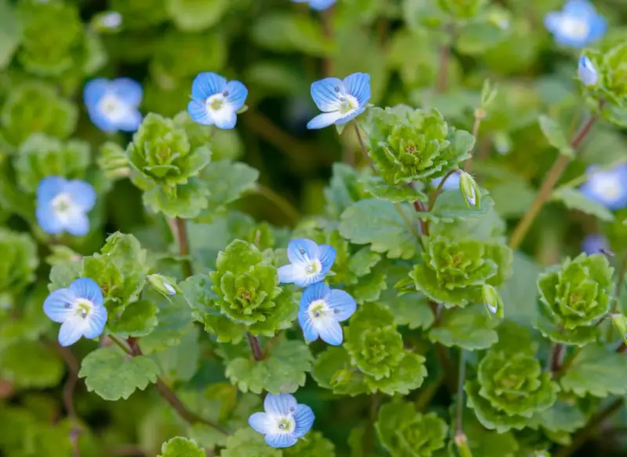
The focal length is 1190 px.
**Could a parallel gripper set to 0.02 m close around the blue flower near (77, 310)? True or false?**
true

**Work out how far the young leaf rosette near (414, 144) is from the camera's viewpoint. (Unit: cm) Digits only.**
18.3

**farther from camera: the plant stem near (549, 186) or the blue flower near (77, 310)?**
plant stem

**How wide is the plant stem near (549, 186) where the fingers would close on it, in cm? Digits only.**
0.2

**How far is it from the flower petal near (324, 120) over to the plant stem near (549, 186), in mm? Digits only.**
67

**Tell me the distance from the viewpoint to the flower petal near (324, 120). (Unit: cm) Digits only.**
18.6

